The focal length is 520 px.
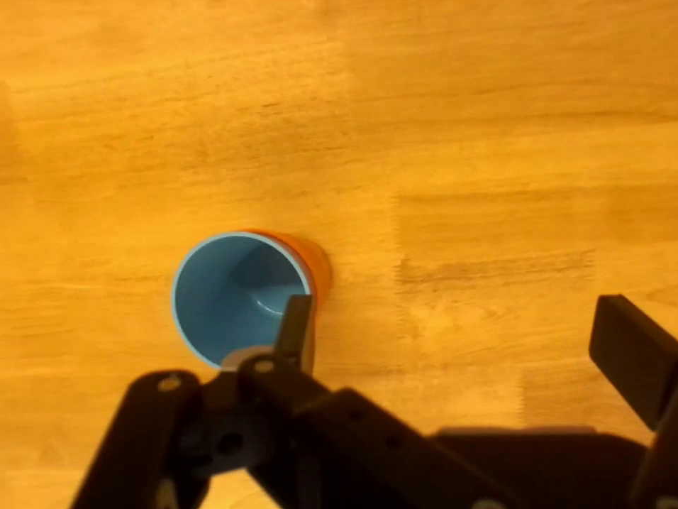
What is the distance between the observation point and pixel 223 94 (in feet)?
1.246

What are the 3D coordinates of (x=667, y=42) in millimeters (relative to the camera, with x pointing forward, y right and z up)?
(324, 210, 136)

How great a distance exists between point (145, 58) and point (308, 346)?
0.332 meters

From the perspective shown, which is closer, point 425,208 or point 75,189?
point 425,208

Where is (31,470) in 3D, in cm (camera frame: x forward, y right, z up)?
(44.7, -25.6, -18.0)

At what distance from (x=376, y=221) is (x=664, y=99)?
204mm

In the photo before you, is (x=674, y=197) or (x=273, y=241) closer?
(x=273, y=241)

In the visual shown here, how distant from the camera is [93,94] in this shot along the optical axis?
1.303 ft

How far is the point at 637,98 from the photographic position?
331 mm

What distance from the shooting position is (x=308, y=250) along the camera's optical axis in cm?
34.5

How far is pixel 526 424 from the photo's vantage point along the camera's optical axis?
1.205 feet

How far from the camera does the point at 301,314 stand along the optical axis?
142mm

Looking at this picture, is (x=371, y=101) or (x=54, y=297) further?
(x=54, y=297)

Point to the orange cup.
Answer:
(320, 267)

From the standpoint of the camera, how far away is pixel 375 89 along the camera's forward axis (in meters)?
0.360

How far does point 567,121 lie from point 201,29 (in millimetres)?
263

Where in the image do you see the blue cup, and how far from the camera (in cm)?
[220,297], 35.7 cm

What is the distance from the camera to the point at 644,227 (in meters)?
0.338

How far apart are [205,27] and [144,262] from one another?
0.586 feet
